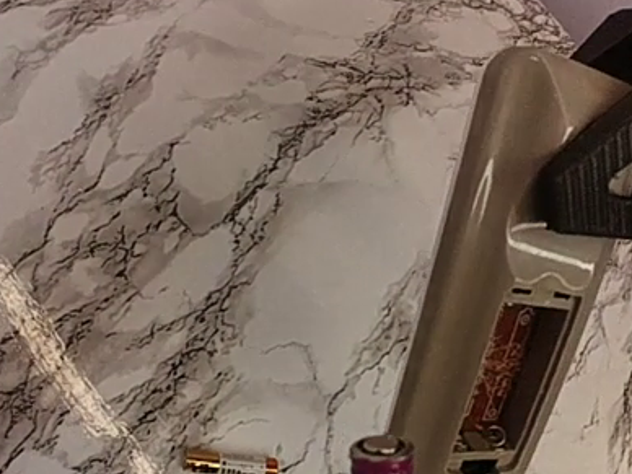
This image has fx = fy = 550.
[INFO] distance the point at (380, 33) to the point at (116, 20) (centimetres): 18.1
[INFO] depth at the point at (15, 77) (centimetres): 26.7
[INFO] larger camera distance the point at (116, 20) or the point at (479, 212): point at (116, 20)
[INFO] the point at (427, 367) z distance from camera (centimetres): 13.0
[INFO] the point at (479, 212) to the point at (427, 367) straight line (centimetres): 4.1
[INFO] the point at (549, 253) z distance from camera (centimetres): 12.2
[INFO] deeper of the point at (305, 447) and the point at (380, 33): point at (380, 33)
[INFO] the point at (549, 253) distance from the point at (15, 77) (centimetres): 28.1
